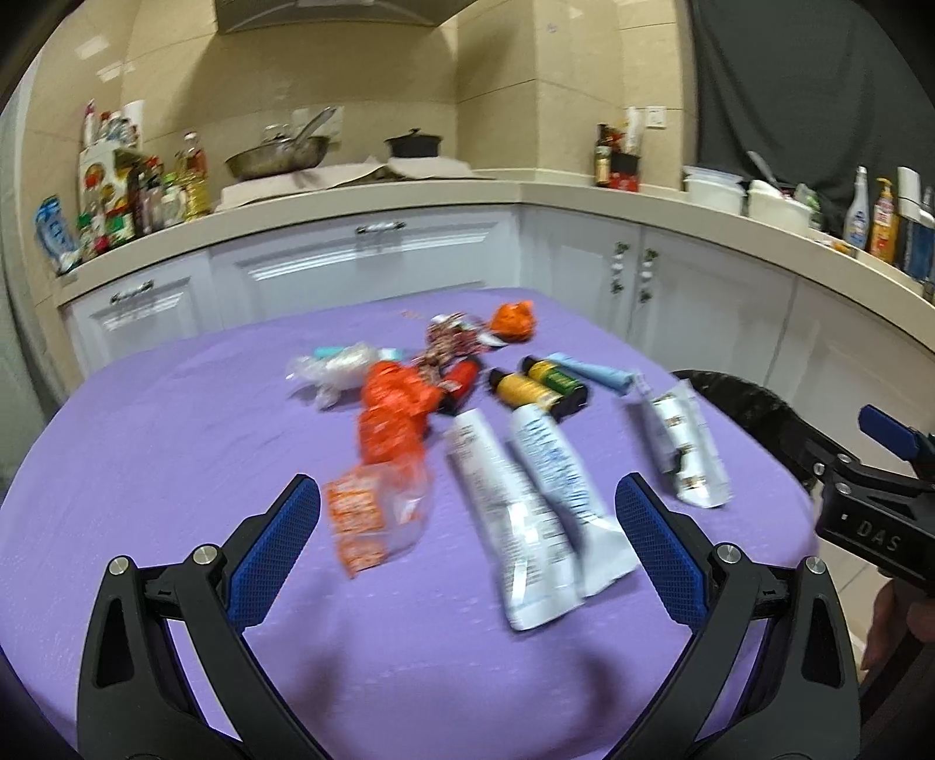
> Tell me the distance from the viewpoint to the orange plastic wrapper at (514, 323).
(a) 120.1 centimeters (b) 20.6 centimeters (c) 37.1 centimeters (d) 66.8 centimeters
c
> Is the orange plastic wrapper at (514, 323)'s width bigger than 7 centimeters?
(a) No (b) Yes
a
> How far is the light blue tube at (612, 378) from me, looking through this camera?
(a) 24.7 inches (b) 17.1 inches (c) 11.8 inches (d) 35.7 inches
c
